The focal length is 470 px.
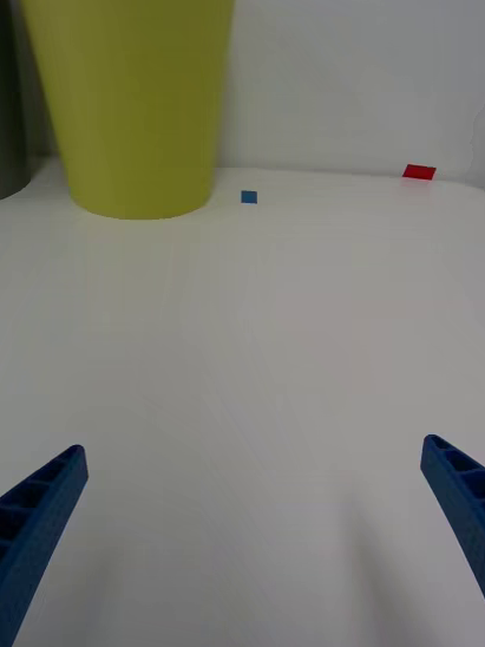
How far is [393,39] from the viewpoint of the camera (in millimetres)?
539

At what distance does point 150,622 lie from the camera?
18.2cm

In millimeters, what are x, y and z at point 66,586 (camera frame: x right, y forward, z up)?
(-72, 191, -108)

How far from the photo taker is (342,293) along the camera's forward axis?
0.39 m

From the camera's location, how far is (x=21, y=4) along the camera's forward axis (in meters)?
0.39

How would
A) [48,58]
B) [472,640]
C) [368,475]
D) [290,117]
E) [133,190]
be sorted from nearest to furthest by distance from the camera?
[472,640] < [368,475] < [48,58] < [133,190] < [290,117]

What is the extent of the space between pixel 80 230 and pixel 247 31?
0.31 m

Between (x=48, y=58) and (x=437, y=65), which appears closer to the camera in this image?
(x=48, y=58)

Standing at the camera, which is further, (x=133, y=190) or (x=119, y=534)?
(x=133, y=190)

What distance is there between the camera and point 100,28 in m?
0.36

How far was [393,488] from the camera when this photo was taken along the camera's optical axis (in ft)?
0.78

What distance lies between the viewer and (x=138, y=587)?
7.55 inches

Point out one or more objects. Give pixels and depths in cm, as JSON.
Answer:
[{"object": "light green bin", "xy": [133, 84], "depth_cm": 39.1}]

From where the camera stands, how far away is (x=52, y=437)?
25.0 cm

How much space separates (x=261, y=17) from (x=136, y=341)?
0.43 m

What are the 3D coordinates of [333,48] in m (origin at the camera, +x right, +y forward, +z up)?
(0.108, 0.545, 0.327)

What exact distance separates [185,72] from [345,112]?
270mm

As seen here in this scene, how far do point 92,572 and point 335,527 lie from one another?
110 mm
